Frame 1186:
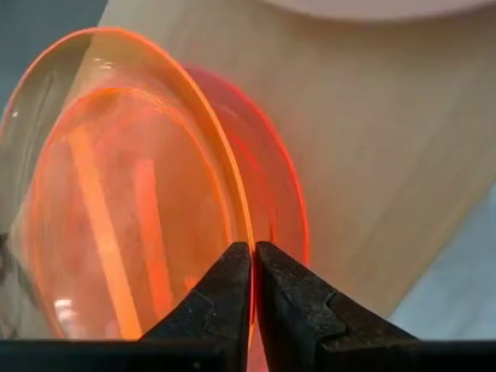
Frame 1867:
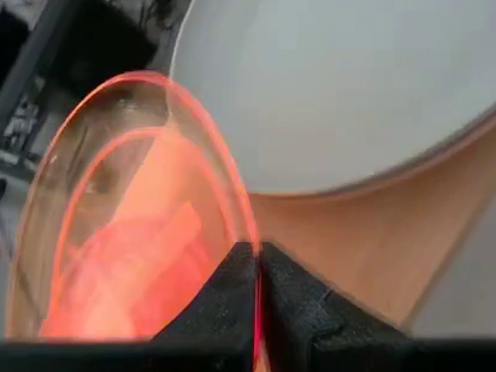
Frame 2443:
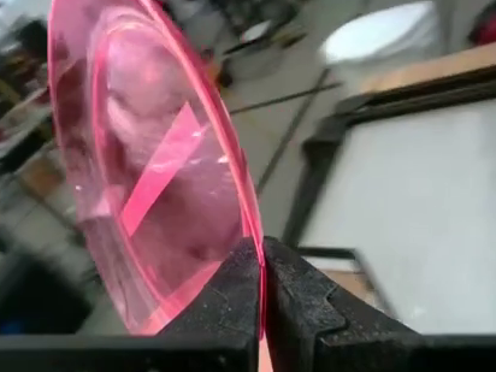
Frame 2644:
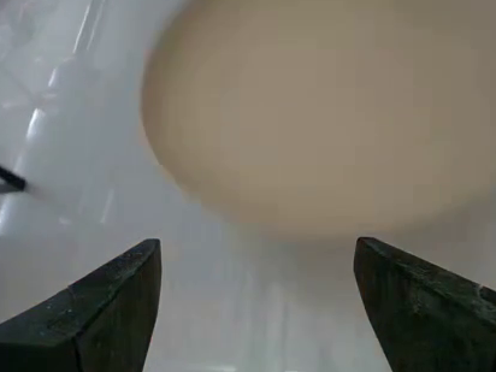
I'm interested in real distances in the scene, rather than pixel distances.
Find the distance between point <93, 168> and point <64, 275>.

Approximately 96 millimetres

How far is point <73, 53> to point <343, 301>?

Approximately 382 millimetres

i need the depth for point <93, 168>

Approximately 336 millimetres

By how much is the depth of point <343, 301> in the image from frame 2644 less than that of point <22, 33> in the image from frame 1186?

1503 millimetres

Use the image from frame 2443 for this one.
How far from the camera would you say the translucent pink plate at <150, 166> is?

Approximately 155 millimetres

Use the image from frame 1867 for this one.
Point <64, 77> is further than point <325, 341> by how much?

Approximately 2212 millimetres

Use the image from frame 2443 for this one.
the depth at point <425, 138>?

Approximately 653 millimetres

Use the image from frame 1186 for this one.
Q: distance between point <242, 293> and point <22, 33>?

Approximately 2087 millimetres

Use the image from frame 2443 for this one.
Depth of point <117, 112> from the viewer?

Approximately 161 millimetres

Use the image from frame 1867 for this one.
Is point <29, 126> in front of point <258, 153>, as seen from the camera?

No

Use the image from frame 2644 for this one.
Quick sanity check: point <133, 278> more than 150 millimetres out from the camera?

No

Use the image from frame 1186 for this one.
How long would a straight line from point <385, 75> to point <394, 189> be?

Approximately 41 millimetres

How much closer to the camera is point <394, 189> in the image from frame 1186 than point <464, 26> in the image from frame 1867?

26 millimetres

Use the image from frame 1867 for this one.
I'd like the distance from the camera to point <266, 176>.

Approximately 199 millimetres

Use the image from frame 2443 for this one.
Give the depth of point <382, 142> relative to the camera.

Approximately 706 millimetres

